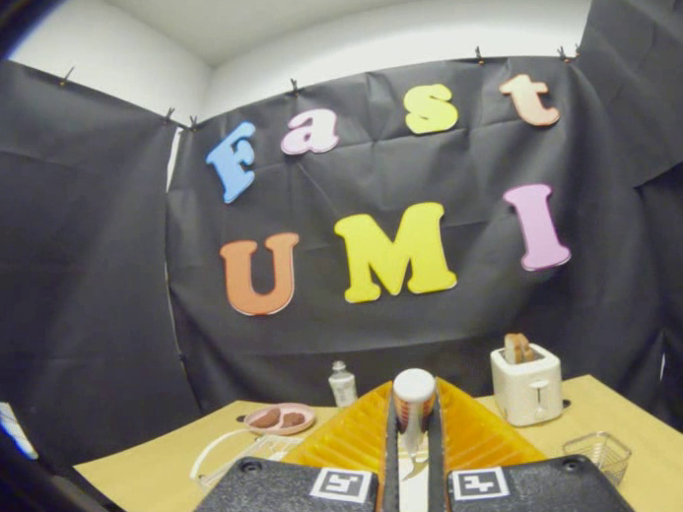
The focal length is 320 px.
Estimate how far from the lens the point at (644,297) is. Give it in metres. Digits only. 0.655
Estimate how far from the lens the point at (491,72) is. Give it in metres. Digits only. 0.976
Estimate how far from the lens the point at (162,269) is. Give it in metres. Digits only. 1.145
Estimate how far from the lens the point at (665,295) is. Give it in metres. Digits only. 0.591
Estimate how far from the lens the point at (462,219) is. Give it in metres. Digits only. 0.917
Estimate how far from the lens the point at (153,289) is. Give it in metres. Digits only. 1.077
